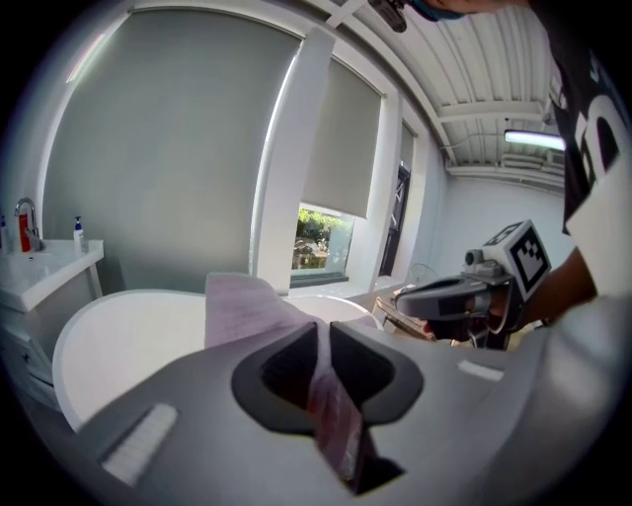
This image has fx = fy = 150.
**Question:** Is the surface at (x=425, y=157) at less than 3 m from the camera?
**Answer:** Yep.

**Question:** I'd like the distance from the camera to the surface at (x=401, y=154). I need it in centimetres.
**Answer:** About 151.7 cm.

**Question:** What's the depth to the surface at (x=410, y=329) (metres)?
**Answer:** About 0.738 m.

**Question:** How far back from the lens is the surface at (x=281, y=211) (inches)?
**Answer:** About 29.6 in.

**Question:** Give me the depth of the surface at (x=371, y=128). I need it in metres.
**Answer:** About 1.138 m.

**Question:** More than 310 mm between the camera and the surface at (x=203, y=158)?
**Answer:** Yep.

